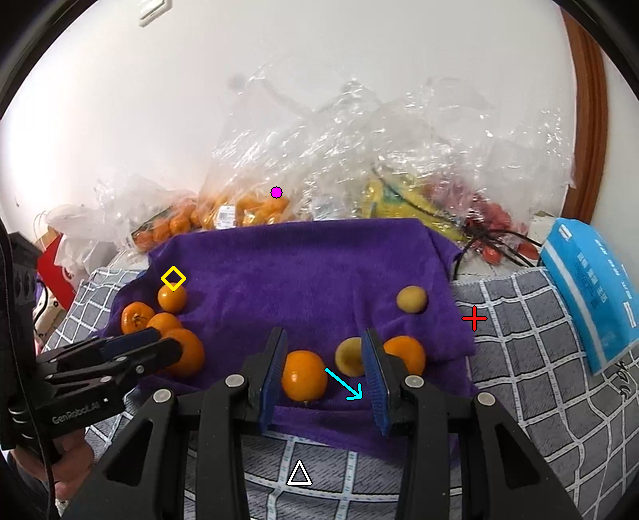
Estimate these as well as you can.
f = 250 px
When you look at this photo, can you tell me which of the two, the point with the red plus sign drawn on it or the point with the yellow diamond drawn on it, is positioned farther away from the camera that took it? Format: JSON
{"result": "point with the yellow diamond drawn on it"}
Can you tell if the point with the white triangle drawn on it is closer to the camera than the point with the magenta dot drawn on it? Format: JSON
{"result": true}
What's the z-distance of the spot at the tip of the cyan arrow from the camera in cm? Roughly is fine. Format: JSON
{"result_cm": 15}
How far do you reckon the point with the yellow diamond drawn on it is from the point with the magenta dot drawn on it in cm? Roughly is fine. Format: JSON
{"result_cm": 19}
